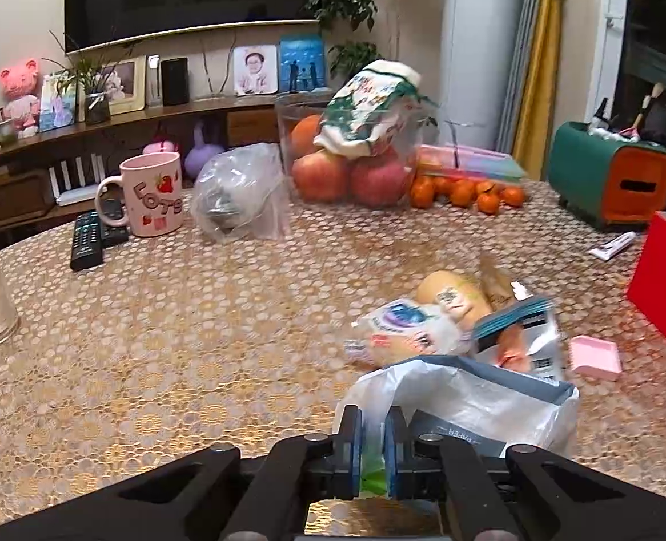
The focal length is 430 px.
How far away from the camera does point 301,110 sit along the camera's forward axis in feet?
1.802

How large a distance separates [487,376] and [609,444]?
0.592 ft

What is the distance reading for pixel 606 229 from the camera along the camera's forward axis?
58.4 cm

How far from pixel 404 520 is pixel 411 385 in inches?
4.58

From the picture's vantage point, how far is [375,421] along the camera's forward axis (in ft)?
0.452

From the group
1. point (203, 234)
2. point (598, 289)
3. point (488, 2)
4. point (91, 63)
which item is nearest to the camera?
point (598, 289)

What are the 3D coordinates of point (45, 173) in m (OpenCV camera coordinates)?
(-1.249, -0.448, 1.525)

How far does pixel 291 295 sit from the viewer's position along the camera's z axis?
0.413 m

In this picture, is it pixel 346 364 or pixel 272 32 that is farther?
pixel 272 32

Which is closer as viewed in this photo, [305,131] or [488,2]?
[305,131]

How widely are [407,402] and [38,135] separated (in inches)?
80.94

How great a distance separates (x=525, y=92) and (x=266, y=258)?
1.507m

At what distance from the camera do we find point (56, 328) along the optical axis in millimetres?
365

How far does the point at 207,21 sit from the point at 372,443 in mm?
1968

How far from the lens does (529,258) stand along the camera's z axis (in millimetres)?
484

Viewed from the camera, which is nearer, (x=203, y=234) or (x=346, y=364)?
(x=346, y=364)

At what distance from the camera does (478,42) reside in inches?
60.09

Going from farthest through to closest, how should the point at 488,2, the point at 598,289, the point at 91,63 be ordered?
the point at 91,63, the point at 488,2, the point at 598,289

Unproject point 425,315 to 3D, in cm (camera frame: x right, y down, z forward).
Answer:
(6.4, 3.1, 29.4)

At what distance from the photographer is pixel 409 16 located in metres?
1.668

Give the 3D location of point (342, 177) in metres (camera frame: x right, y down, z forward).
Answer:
(0.012, -0.130, 0.591)

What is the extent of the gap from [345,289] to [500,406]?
27.7cm

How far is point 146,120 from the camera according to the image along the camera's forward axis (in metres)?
1.496
